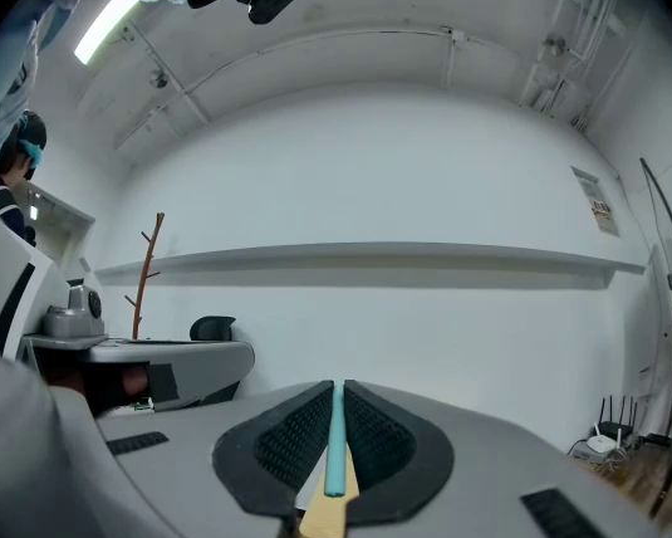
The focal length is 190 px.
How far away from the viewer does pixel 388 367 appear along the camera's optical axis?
0.772m

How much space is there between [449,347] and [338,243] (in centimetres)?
70.4

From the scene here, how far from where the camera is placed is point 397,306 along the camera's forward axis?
2.823 ft

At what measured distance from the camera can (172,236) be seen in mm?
1084

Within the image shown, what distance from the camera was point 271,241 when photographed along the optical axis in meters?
0.897

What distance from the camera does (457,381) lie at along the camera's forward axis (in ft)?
2.270

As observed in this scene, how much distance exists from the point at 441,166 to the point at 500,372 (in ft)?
3.606

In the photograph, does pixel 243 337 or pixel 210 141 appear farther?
pixel 210 141

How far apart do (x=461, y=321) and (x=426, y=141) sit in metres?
1.035

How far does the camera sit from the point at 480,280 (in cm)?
82.8

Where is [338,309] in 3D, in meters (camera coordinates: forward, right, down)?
(0.900, 0.012, 0.197)

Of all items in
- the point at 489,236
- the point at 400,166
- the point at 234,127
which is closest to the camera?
the point at 489,236

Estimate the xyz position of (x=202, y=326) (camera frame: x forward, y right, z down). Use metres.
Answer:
(0.905, -0.747, 0.306)

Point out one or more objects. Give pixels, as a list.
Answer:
- straw (334, 439)

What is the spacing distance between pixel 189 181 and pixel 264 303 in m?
1.244

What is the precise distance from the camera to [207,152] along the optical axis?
1356 millimetres

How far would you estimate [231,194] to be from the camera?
107.9cm
